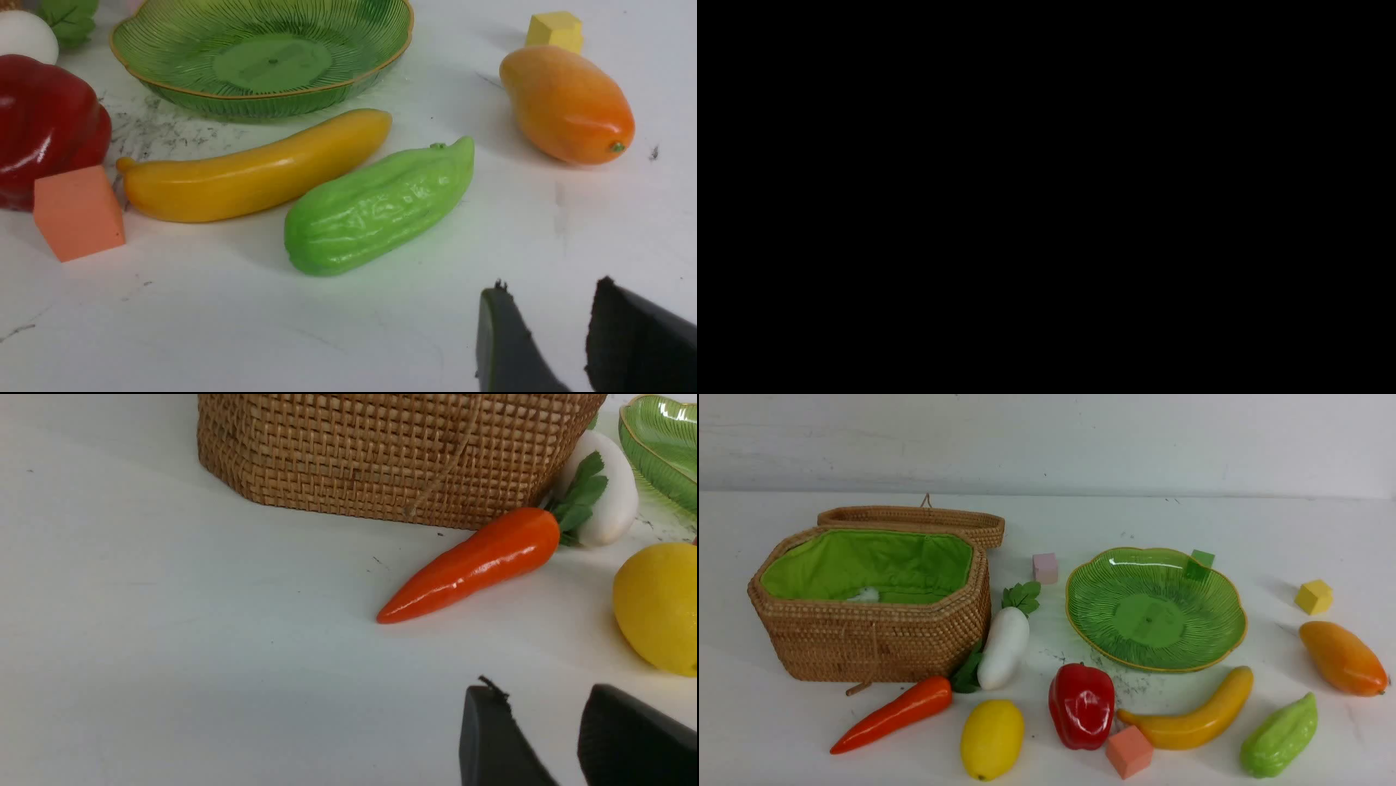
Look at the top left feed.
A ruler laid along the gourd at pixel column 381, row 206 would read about 11.7cm.
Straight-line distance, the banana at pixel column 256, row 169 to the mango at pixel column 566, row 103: 19.2cm.
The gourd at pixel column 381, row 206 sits 25.0cm from the camera.
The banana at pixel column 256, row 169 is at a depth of 28.6cm.
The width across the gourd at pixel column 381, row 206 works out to 4.6cm.
